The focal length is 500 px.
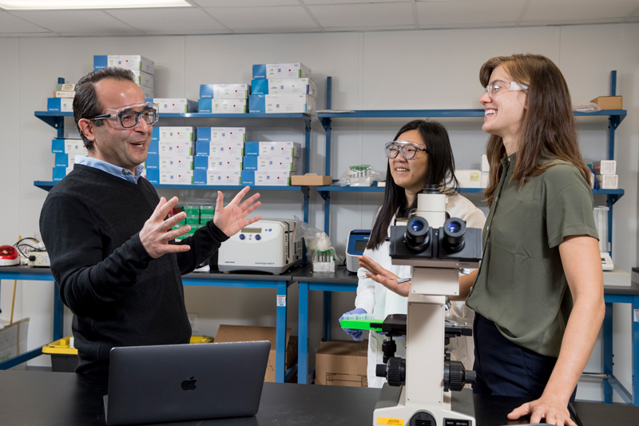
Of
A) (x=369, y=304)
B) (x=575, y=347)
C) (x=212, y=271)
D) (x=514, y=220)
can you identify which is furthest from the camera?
(x=212, y=271)

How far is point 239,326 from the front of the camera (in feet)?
12.1

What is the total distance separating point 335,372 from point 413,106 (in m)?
1.98

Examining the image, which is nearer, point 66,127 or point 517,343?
point 517,343

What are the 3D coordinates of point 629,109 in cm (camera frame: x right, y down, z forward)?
(216, -72, 345)

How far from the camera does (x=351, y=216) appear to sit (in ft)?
12.4

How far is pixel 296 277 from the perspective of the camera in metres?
3.12

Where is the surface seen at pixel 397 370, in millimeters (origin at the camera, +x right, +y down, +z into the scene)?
(153, 310, 978)

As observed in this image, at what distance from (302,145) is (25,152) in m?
2.30

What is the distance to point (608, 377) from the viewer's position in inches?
132

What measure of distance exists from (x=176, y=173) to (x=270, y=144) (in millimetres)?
730

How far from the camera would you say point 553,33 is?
3.49 meters

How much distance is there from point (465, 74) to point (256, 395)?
3107 mm

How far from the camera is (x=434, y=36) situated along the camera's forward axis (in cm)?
363

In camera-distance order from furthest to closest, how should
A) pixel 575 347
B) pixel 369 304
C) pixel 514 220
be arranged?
1. pixel 369 304
2. pixel 514 220
3. pixel 575 347

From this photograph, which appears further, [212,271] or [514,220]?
[212,271]

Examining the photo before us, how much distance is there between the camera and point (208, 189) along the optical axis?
3.93m

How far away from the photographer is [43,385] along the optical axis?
50.4 inches

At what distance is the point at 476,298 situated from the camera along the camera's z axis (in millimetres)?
1298

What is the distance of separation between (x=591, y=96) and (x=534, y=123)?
2686 millimetres

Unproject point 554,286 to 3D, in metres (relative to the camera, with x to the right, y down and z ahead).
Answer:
(0.56, 0.17, 1.18)

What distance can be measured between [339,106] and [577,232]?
2.87m

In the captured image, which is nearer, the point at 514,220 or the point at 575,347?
the point at 575,347
